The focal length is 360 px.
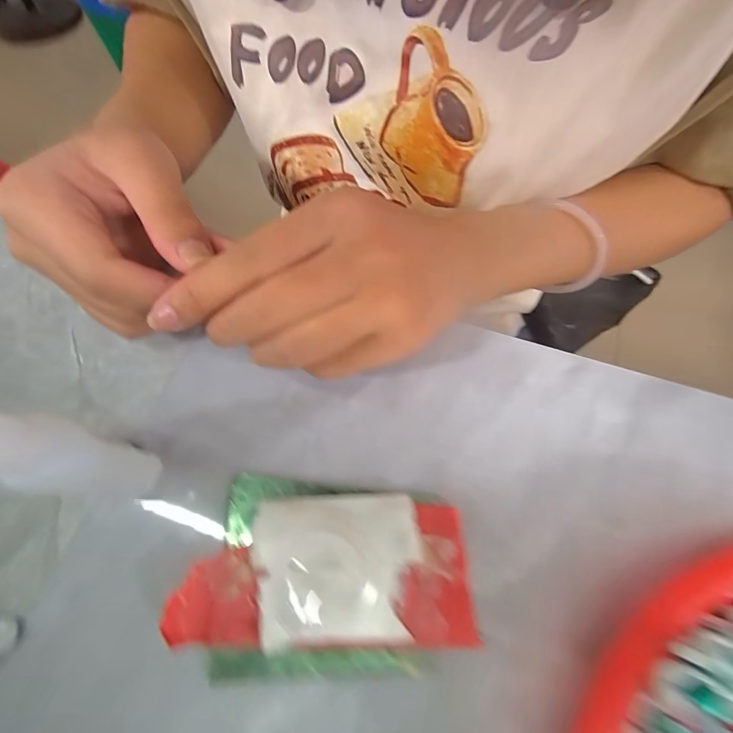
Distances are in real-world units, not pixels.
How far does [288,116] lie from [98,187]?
11.6 cm

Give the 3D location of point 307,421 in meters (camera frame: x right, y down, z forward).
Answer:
(-0.026, 0.025, 0.159)

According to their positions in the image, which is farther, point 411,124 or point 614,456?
point 411,124

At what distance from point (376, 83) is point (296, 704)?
0.27 meters

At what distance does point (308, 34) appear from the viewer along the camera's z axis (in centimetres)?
18.0

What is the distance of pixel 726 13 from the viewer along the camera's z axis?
123 millimetres

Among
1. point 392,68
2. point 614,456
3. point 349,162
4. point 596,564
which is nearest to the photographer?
point 596,564

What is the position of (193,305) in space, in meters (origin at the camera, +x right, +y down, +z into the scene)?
(-0.062, -0.022, 0.127)

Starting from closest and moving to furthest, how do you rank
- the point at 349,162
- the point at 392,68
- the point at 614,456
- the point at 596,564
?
the point at 596,564, the point at 614,456, the point at 392,68, the point at 349,162

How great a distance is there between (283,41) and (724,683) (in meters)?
0.30

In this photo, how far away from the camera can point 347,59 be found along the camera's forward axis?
0.18 meters

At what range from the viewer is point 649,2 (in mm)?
125

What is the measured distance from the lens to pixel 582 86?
0.15m

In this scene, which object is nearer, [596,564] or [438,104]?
[596,564]

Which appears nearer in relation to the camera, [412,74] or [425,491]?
[425,491]

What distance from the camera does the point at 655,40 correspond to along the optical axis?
13.2 centimetres

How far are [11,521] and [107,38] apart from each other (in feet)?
6.52

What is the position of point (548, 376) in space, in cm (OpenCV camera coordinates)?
(8.6, 0.5, 16.8)

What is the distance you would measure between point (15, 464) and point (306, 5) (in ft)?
0.74

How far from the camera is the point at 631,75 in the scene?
14.2 centimetres

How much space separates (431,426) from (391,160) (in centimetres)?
15.5

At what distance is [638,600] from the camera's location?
0.380ft

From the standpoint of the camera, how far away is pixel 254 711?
119 millimetres
